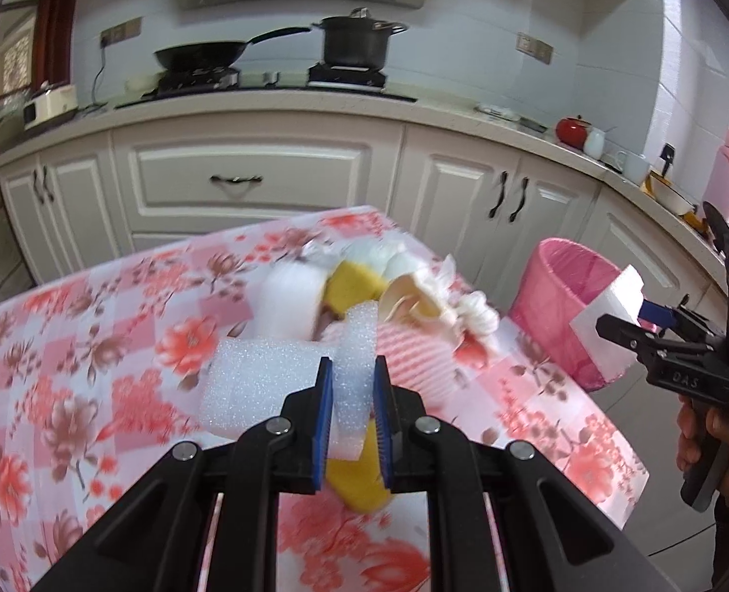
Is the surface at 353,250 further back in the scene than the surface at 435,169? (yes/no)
No.
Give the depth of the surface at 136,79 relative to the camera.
612 mm.
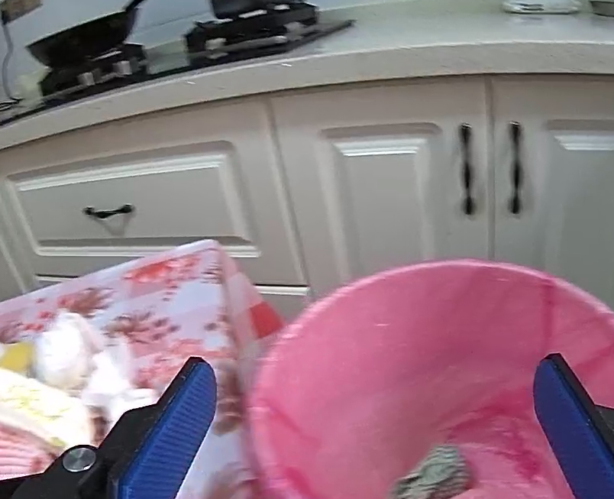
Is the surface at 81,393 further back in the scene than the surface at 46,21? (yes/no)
No.
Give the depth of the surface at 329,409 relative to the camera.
348 mm.
